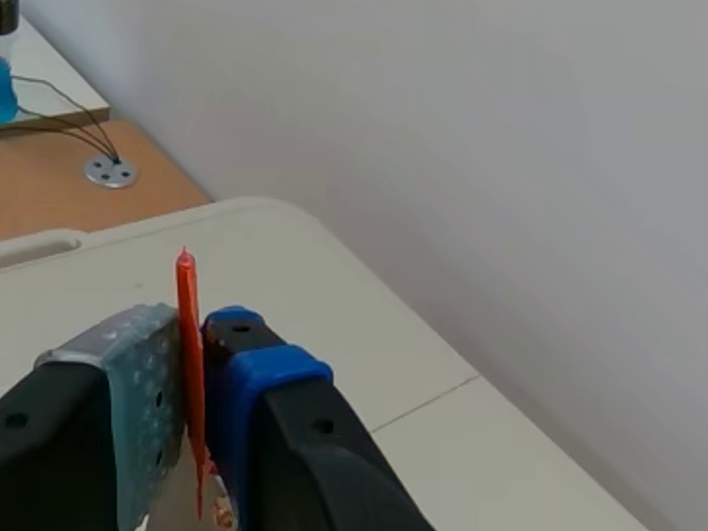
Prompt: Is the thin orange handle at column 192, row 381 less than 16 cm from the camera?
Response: yes

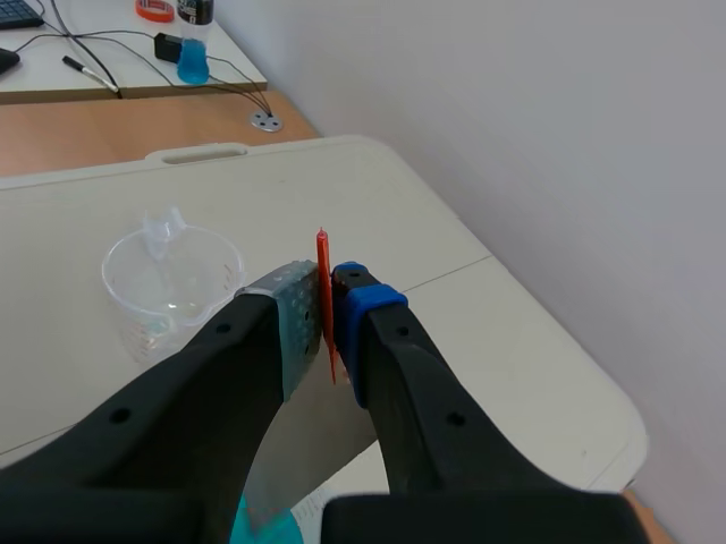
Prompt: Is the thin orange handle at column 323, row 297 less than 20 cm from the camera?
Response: yes

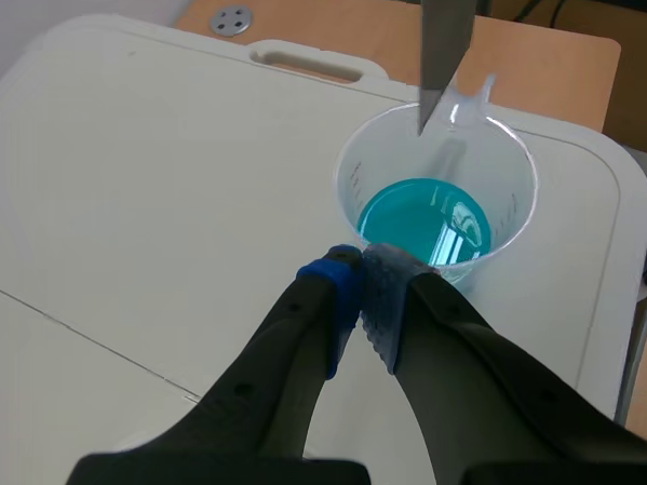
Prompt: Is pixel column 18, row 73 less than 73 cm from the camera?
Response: yes

